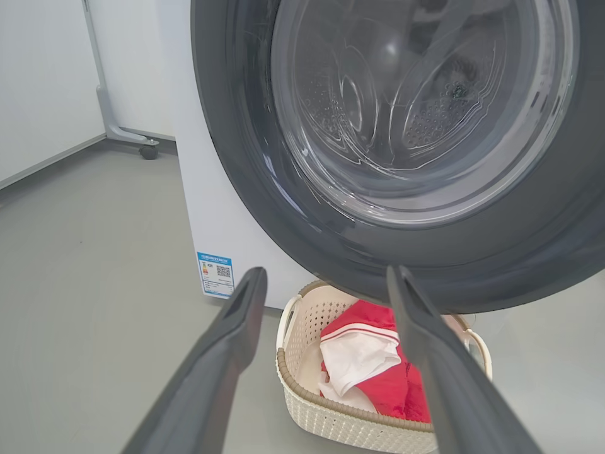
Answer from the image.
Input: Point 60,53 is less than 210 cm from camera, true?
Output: yes
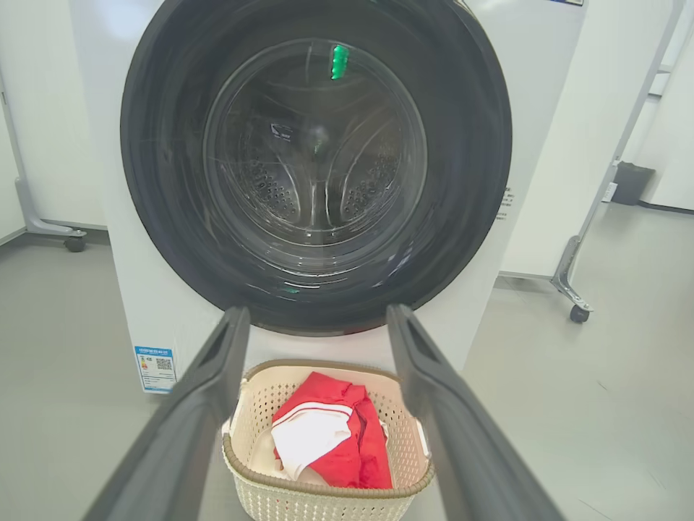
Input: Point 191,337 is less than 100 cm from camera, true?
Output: yes
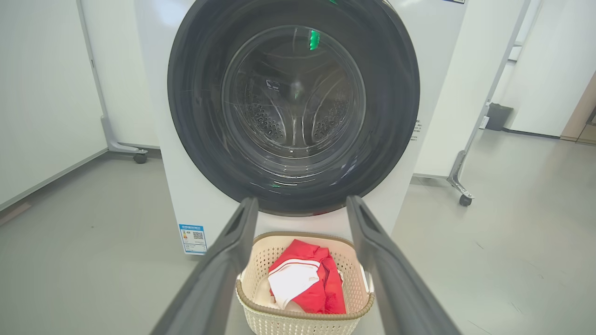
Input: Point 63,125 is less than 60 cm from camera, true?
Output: no
